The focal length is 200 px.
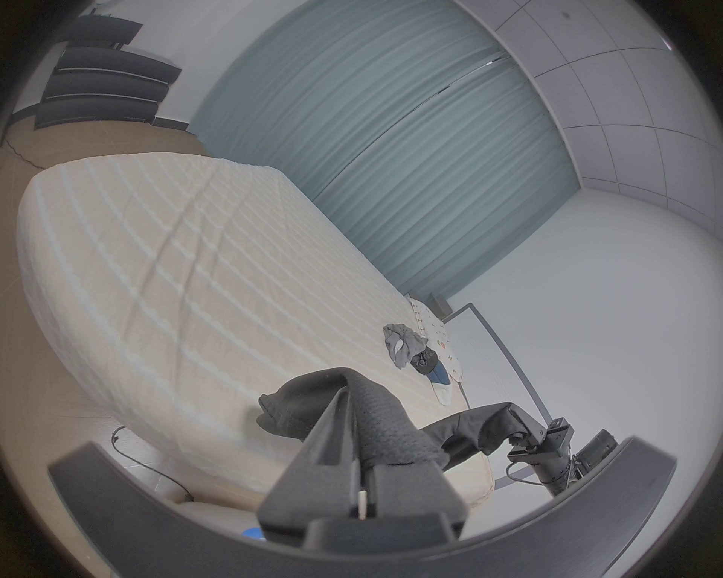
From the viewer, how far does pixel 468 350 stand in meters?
1.415

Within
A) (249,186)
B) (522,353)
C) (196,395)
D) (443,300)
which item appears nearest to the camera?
(196,395)

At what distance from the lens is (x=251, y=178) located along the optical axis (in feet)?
2.627

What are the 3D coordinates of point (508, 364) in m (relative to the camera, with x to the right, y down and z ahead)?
(1.009, 0.525, 1.089)

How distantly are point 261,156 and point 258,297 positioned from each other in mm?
1707

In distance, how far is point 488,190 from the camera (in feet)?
4.988

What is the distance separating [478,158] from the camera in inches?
54.81

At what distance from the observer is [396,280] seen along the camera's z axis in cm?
198.3

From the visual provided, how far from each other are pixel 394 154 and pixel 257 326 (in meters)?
1.676

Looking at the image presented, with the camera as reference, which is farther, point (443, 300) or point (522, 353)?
point (443, 300)

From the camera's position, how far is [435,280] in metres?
1.982

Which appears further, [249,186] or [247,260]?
[249,186]

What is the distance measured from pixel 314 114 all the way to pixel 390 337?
1813mm

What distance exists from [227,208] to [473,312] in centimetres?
189.7

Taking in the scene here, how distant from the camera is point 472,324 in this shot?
1566mm

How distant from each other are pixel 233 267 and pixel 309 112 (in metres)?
1.673

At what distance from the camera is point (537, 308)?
1175mm

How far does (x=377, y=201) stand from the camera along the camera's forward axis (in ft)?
5.330

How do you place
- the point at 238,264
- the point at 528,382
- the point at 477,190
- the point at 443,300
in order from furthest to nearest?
the point at 443,300 → the point at 477,190 → the point at 528,382 → the point at 238,264

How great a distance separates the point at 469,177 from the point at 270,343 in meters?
1.951

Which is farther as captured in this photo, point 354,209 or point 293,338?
point 354,209

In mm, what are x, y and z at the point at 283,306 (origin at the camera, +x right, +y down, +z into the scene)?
(-201, 47, 483)

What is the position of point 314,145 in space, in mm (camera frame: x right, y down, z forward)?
(-396, -1213, 1407)
